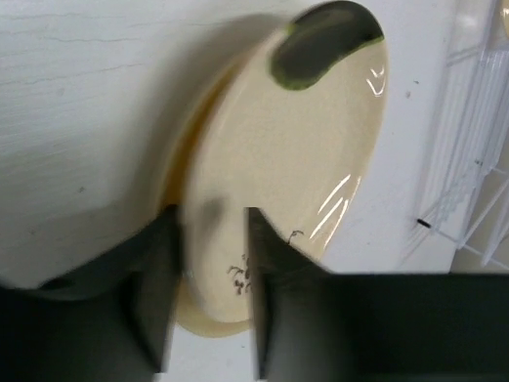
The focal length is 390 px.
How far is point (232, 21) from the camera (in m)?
0.158
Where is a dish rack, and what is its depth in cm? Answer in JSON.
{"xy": [475, 116], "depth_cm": 51.4}
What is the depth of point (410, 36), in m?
0.289
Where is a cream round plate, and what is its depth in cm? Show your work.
Location: (288, 136)
Opposite edges: (207, 314), (352, 3)
Apparent size = sqrt((352 - 207)^2 + (314 - 3)^2) = 343 px
Physical size ≈ 15.1 cm
Distance from the camera = focal length * physical size / apparent size = 390 * 15.1 / 343 = 17.2 cm
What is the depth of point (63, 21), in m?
0.111
